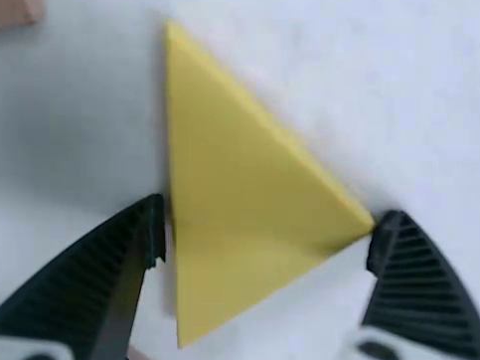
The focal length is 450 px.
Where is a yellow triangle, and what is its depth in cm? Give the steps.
Pixel: (261, 215)
Opposite edges: (171, 185), (331, 177)
Apparent span = √((331 − 171)² + (185 − 177)²) = 160 px
Actual span ≈ 3.9 cm
Depth = focal length × actual span ÷ apparent span = 450 × 3.9 ÷ 160 = 11.0 cm
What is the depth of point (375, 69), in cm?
9.3
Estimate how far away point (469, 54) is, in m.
0.090
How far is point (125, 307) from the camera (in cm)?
10.0
